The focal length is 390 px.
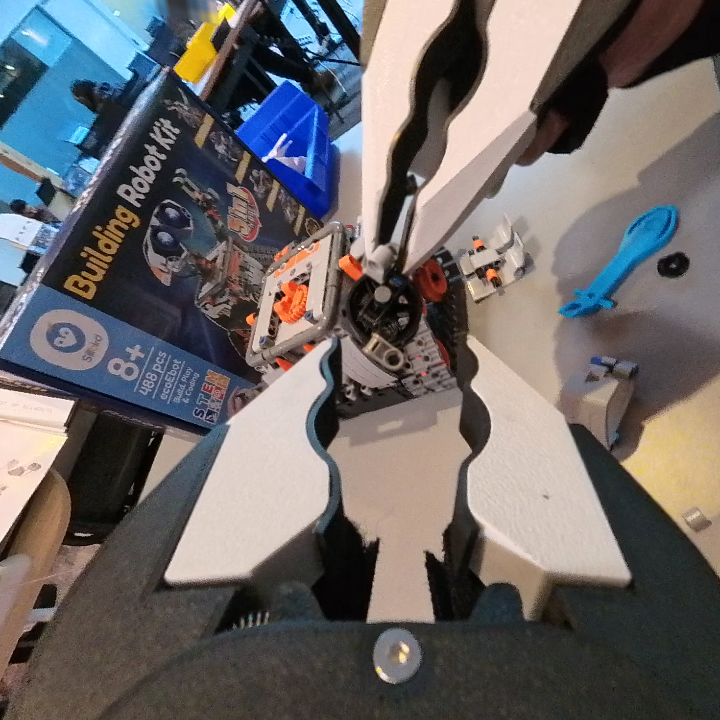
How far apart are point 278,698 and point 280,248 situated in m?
0.480

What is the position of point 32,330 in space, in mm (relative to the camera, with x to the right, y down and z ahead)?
(-221, -18, 300)

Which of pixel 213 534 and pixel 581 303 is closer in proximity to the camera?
pixel 213 534

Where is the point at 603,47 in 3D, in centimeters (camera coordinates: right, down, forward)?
(7.5, -9.4, 11.8)

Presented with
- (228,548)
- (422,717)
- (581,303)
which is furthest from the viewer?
(581,303)

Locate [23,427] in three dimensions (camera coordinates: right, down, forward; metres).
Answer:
(-0.228, 0.049, 0.297)

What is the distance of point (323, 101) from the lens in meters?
3.120

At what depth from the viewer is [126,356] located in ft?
1.116

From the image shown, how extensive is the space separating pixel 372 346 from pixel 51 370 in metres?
0.271

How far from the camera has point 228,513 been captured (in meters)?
0.073

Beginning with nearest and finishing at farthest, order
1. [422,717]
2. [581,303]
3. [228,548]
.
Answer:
[422,717] → [228,548] → [581,303]

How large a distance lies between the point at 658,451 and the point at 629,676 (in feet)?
0.641

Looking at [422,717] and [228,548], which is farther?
[228,548]

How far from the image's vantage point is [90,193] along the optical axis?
34.9 centimetres

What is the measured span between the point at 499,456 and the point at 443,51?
0.142 meters

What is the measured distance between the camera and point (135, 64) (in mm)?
4543

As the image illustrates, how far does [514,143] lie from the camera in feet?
0.415

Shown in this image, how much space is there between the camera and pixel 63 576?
249.6 centimetres

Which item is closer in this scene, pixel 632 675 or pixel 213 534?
pixel 632 675

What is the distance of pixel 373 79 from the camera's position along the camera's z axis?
14.5 centimetres

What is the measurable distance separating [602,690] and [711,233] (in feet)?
0.917

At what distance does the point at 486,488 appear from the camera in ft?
0.239
